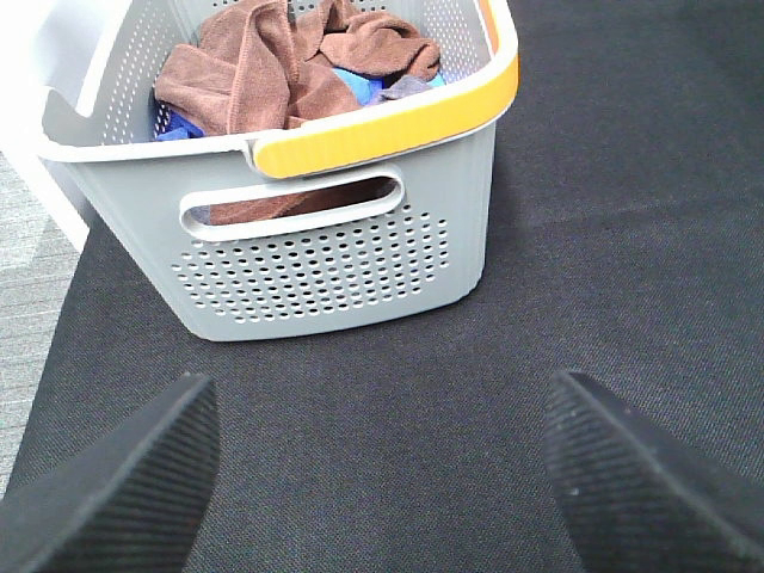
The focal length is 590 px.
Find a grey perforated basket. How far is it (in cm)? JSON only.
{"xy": [396, 256], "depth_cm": 37.4}
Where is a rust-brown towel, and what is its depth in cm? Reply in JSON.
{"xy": [258, 72], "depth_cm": 42.3}
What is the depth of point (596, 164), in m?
0.517
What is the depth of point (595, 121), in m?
0.553
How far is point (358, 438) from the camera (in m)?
0.380
